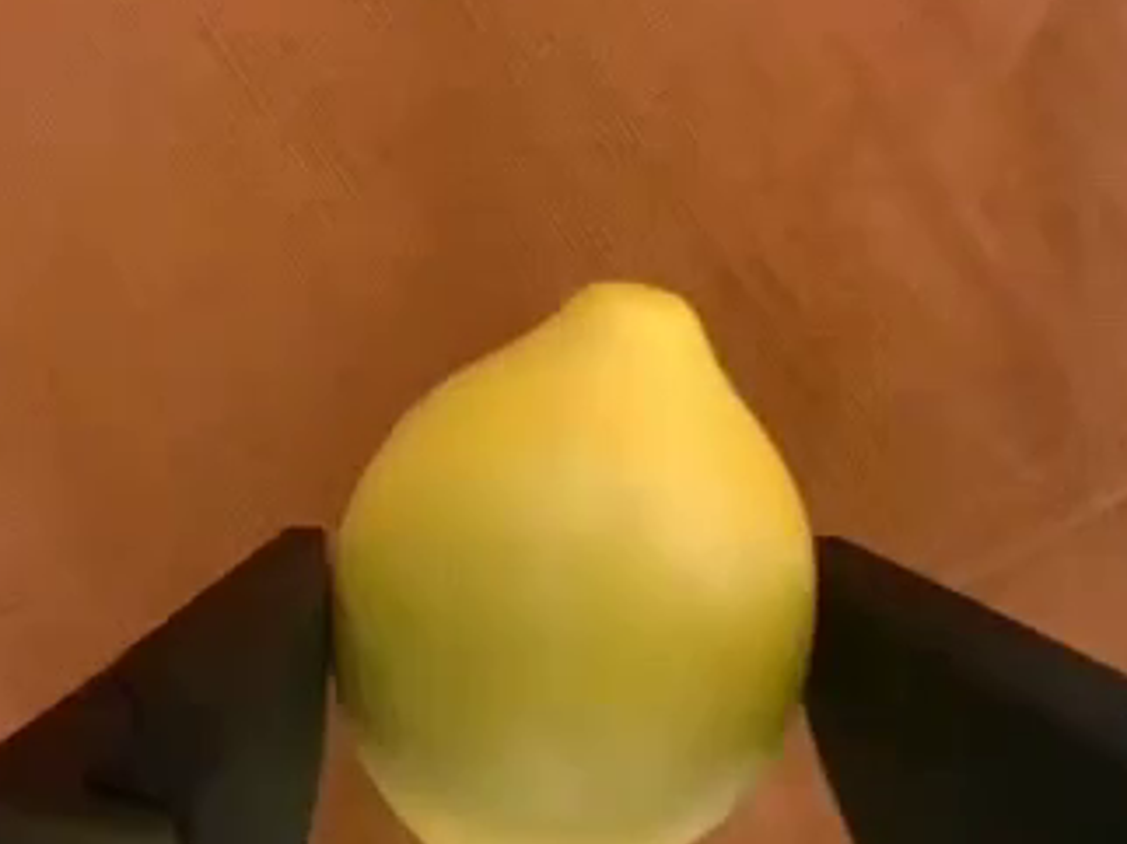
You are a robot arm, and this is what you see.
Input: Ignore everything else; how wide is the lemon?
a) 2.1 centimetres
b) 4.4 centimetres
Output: b
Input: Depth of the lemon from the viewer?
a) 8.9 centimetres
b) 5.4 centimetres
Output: a
